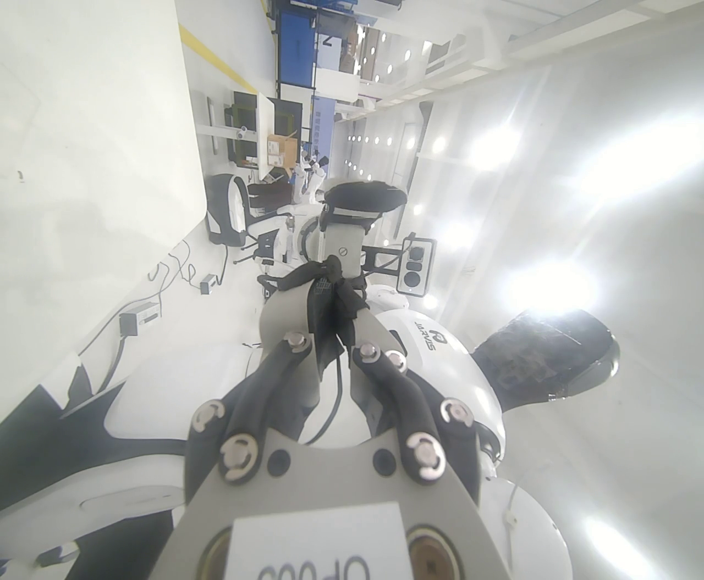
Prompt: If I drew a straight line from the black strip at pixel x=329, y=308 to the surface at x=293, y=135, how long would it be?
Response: Roughly 10.1 ft in a straight line.

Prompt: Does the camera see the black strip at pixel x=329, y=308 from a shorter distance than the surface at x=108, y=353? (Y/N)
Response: Y.

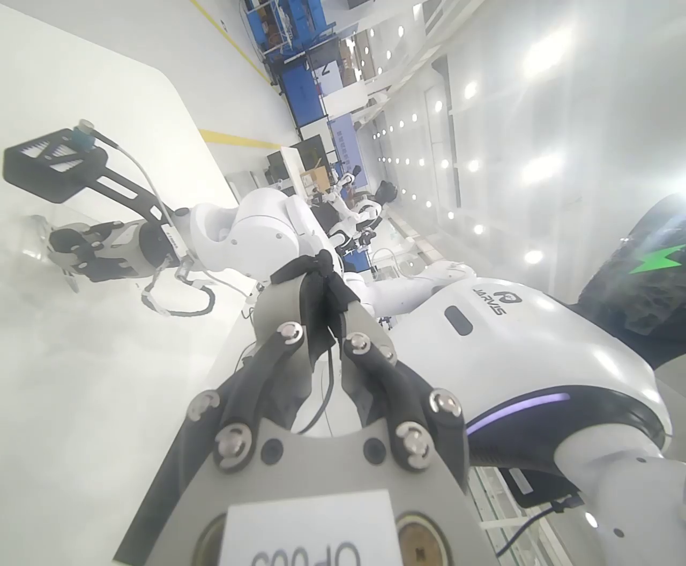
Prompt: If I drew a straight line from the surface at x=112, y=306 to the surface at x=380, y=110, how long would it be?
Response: Roughly 25.2 ft in a straight line.

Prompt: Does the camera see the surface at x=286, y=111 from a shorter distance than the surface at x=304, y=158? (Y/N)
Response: N.

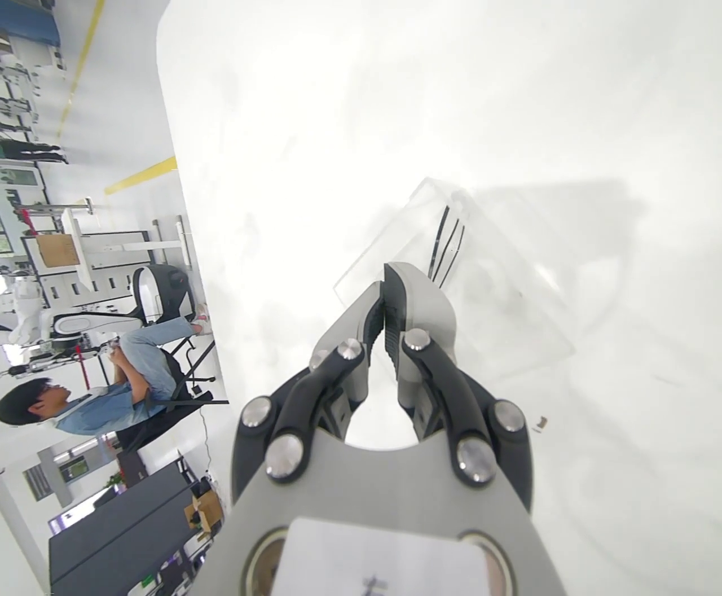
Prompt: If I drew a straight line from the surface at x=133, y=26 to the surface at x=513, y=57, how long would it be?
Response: Roughly 10.9 ft in a straight line.

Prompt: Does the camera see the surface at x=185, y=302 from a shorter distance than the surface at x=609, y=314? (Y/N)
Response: N.

